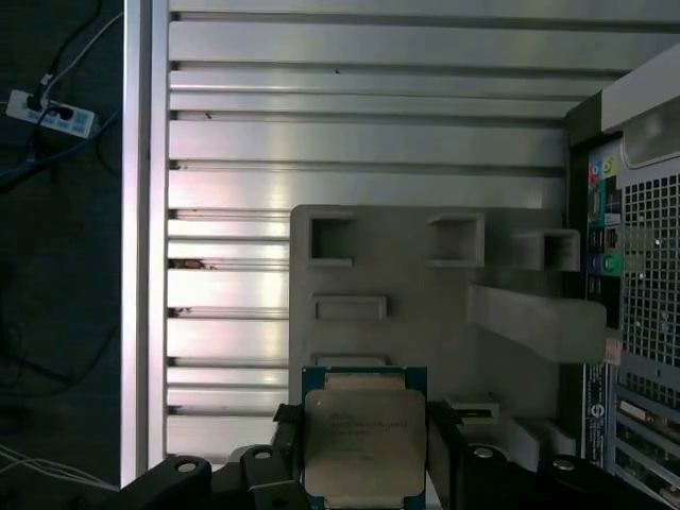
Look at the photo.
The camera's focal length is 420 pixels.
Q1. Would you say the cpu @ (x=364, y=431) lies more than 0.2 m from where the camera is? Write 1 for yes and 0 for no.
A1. 0

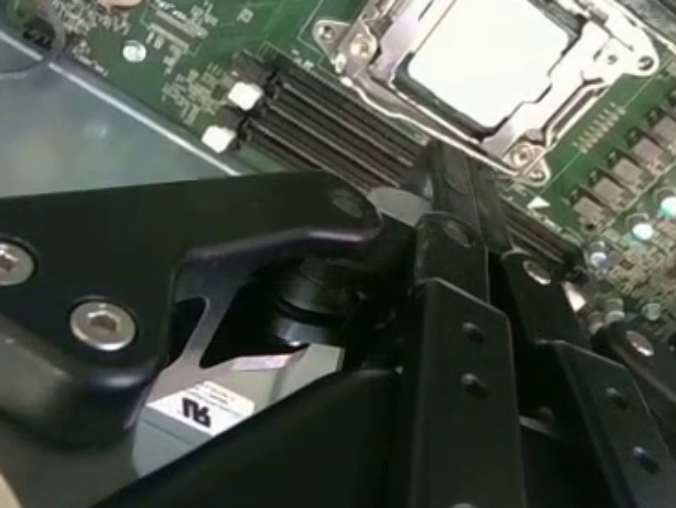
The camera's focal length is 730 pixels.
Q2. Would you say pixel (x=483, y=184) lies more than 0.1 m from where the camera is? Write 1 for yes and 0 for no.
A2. 1

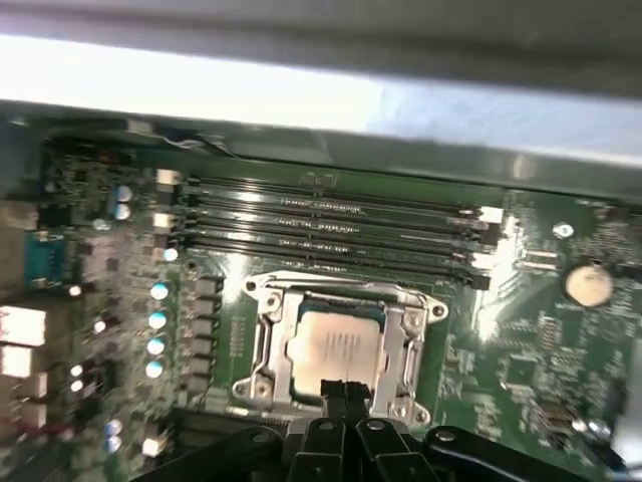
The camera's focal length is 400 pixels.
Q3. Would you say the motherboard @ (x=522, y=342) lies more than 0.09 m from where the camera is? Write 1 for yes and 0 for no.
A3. 1

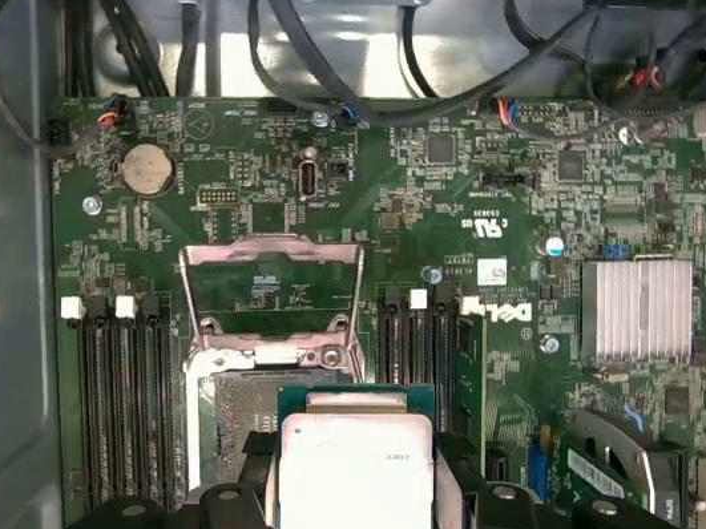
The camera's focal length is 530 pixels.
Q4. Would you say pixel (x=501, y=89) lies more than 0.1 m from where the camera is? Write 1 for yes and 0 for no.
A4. 1

